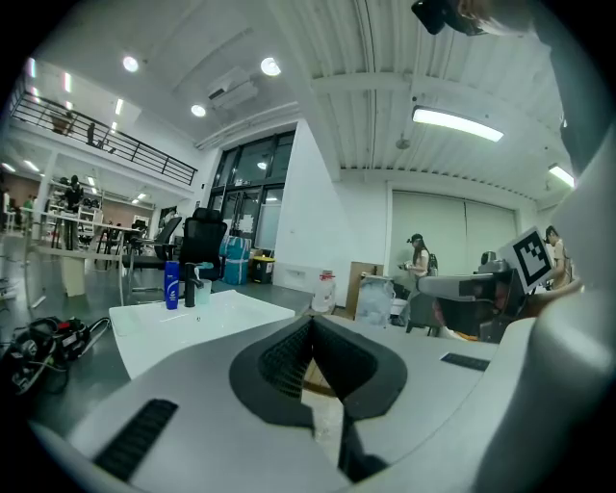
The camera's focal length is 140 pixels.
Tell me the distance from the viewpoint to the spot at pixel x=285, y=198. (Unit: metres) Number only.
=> 3.33
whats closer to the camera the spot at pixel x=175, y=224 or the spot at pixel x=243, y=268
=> spot at pixel x=175, y=224
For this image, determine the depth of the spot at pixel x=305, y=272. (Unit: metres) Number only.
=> 2.86
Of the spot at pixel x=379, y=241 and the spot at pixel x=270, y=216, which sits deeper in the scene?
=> spot at pixel x=270, y=216
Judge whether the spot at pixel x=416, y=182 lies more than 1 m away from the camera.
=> yes
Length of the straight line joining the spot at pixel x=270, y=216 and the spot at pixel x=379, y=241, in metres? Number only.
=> 2.75
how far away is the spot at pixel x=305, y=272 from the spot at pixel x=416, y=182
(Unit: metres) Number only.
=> 2.89
